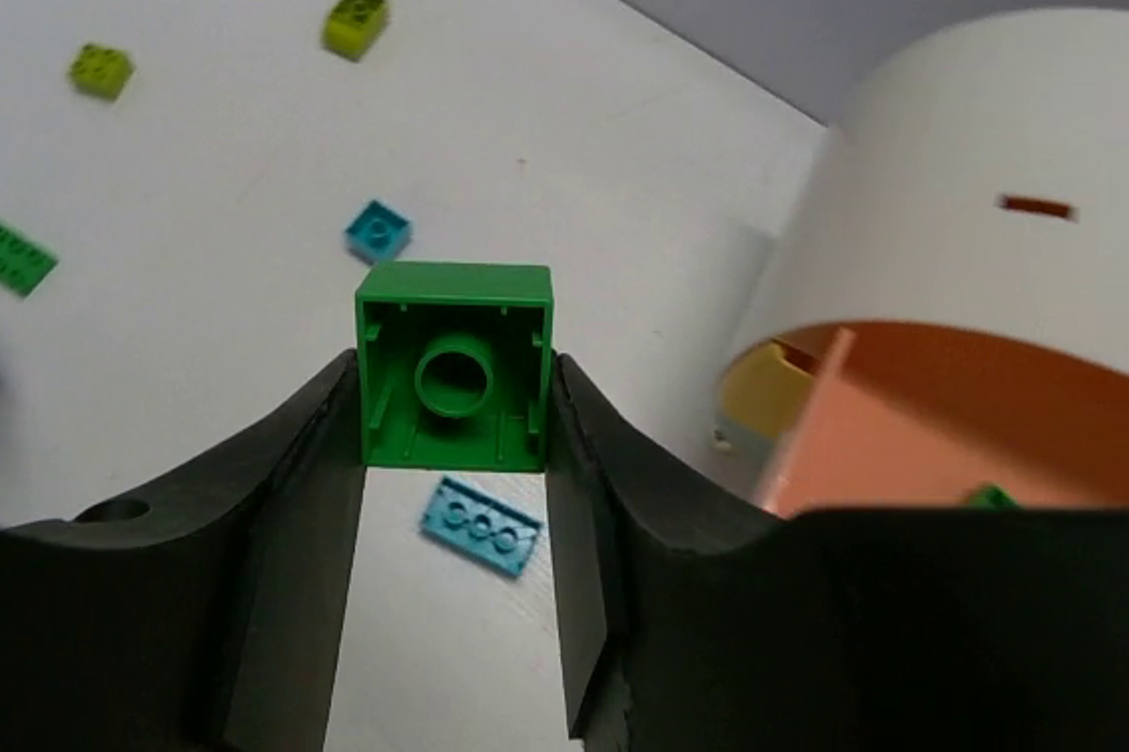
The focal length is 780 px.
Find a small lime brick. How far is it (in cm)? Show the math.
Pixel: (356, 22)
Endpoints: (332, 12), (377, 34)
Span in the image = sqrt((377 - 332)^2 + (34 - 12)^2) = 50 px
Actual span: about 3.6 cm
Depth = focal length * actual span / span in the image = 780 * 3.6 / 50 = 56.2 cm
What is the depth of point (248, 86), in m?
0.58
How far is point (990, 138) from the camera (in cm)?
29.5
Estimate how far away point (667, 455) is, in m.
0.10
